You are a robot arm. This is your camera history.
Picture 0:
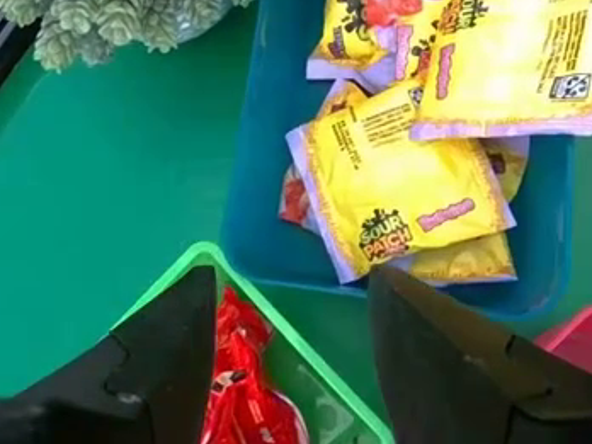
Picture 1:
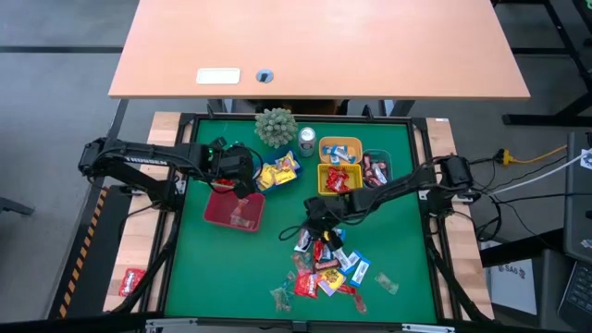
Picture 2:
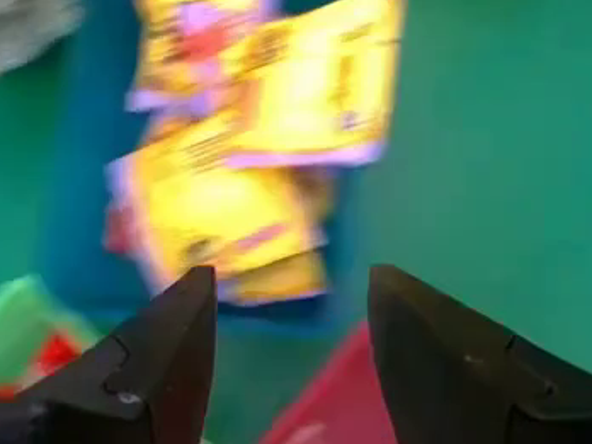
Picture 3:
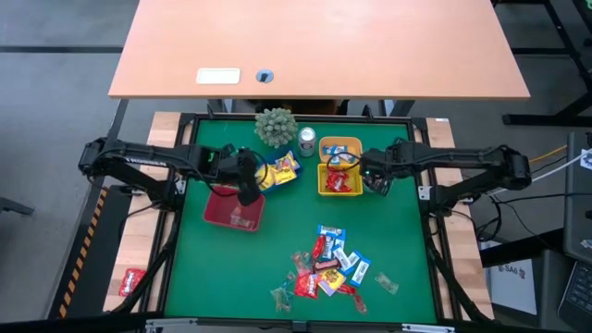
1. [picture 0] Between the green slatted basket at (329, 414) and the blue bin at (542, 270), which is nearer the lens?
the blue bin
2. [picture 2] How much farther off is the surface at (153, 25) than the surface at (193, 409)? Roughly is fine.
189 millimeters
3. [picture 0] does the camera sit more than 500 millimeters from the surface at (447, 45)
no
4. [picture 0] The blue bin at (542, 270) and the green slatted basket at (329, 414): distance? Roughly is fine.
115 millimeters
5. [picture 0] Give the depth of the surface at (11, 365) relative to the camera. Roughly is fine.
305 millimeters
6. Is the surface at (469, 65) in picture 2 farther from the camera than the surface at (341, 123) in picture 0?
yes
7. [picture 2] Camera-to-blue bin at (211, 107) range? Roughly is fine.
267 millimeters
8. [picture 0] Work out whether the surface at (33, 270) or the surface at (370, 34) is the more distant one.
the surface at (33, 270)
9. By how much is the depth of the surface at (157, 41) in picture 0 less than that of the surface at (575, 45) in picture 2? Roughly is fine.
59 millimeters
